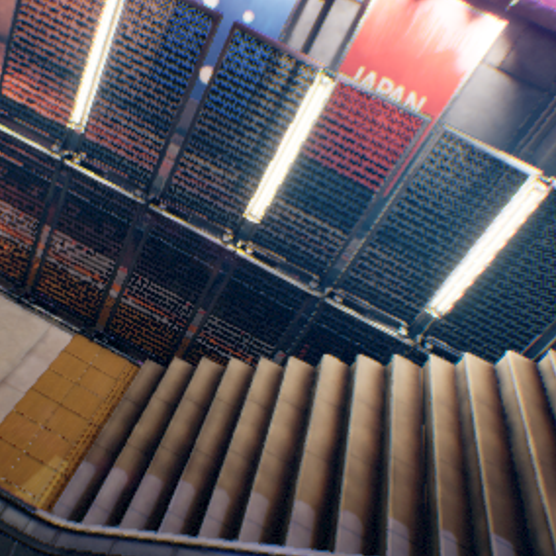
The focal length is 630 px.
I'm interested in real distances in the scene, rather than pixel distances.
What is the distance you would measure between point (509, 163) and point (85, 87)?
500cm

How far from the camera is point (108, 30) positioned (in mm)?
7545

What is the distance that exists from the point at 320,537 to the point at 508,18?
13350 millimetres

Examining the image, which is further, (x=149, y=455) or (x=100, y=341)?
(x=100, y=341)

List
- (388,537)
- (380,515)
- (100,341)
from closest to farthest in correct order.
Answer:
(388,537)
(380,515)
(100,341)

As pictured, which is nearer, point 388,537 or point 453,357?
point 388,537

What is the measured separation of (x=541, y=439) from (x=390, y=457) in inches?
57.5

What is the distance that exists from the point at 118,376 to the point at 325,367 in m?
2.99

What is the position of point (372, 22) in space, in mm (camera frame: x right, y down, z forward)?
(1907, -5653, 15425)

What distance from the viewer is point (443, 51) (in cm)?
1551

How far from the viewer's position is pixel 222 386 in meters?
8.33

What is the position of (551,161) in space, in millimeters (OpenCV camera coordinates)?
(5338, -2282, 14637)

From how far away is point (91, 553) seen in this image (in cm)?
484

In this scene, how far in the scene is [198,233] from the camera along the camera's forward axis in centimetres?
828

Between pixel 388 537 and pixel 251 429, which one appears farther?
pixel 251 429

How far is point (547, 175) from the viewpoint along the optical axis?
48.3 ft

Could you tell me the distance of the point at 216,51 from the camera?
16072 mm

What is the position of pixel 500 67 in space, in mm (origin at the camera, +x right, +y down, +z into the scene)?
(4757, -4663, 16123)

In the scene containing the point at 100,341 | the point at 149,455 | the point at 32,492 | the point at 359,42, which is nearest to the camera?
the point at 32,492

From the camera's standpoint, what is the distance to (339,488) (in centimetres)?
647

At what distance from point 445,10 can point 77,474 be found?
12.8 m

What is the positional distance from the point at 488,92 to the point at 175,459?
12.6m

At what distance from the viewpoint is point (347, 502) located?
6.22m
